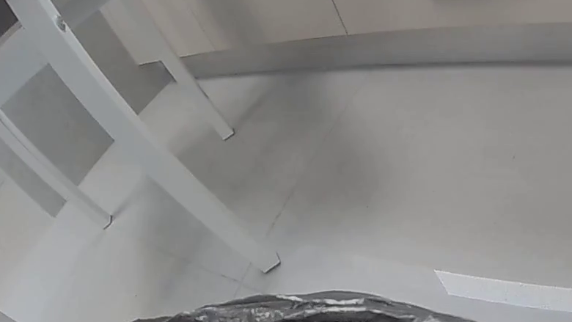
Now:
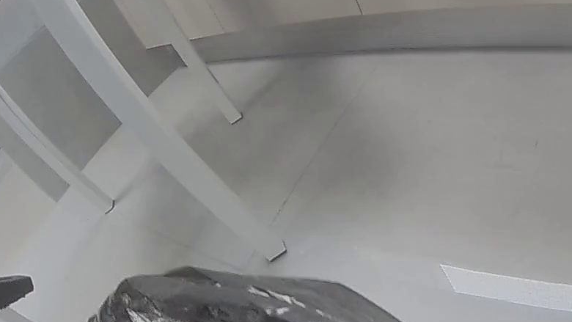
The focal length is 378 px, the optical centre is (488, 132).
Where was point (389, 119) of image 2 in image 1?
[375, 135]
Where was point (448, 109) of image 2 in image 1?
[431, 125]
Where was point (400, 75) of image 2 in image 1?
[385, 91]
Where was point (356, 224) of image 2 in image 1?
[345, 237]
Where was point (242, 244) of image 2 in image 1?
[238, 257]
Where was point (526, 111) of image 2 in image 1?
[505, 126]
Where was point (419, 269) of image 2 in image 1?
[405, 279]
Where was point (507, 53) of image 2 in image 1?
[488, 69]
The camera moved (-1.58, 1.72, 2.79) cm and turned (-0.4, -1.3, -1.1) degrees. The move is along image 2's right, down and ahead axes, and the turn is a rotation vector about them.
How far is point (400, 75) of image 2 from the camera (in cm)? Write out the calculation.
In image 1: (385, 91)
Lens distortion: small
Corrected for the turn = (385, 91) rotated by (0.4, 1.3, 1.1) degrees = (395, 87)
Shift in y = 87 - 75 = 12 px
Pixels from centre = 87 - 132 = -45 px
Depth = (focal length × move down - pixels from centre × move ahead) / shift = (378 × 1.72 - (-45) × 2.79) / 12 = (650.16 - (-125.55)) / 12 = 775.71 / 12 = 64.6 cm
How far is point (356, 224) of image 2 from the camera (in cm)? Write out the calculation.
In image 1: (345, 237)
Lens distortion: too large to triangulate
Estimated depth ≈ 43.2 cm
